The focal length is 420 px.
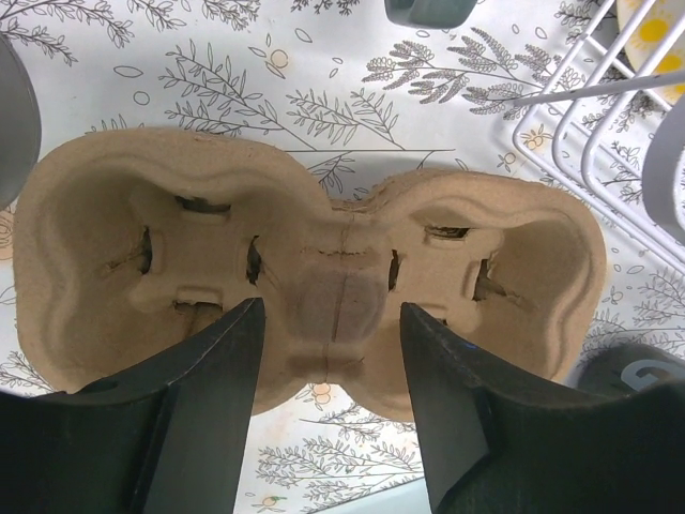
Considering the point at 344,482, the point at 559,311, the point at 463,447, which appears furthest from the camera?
the point at 344,482

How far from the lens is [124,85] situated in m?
0.18

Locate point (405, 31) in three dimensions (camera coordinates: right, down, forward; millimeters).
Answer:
(32, -103, 187)

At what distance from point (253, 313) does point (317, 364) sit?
3.7 cm

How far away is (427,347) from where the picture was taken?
10.7 centimetres

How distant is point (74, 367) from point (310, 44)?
0.16 m

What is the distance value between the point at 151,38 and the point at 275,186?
100mm

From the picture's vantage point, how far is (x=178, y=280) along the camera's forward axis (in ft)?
0.59

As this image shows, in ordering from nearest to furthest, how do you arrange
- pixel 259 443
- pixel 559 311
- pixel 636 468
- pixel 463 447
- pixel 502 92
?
pixel 636 468 < pixel 463 447 < pixel 559 311 < pixel 502 92 < pixel 259 443

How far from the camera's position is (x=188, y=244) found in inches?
6.99

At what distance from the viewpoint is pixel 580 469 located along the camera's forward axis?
47 mm

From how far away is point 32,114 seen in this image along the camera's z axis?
0.18 meters

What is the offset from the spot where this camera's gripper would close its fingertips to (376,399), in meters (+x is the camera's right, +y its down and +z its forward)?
(0.018, 0.038, 0.021)

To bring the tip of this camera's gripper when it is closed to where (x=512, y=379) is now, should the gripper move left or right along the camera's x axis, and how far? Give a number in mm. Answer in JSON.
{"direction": "right", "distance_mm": 35}

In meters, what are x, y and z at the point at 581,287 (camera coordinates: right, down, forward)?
(0.100, 0.011, 0.168)

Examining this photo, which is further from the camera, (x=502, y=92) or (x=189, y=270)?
(x=502, y=92)

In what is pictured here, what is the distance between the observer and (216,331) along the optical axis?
110 millimetres

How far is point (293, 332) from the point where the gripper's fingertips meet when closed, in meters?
0.02

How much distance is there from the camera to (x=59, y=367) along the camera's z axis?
0.14 metres

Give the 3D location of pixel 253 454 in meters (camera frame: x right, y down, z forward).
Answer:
(-0.050, 0.120, 0.259)

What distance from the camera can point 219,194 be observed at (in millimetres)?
136

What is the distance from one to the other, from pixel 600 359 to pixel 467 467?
0.24m

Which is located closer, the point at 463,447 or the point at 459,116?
the point at 463,447

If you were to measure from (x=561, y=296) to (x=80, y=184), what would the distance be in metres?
0.18

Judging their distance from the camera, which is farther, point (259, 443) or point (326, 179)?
point (259, 443)

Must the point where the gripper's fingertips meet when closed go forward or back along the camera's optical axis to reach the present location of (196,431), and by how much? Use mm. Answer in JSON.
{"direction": "back", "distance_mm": 69}

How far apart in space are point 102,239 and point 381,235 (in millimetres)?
100
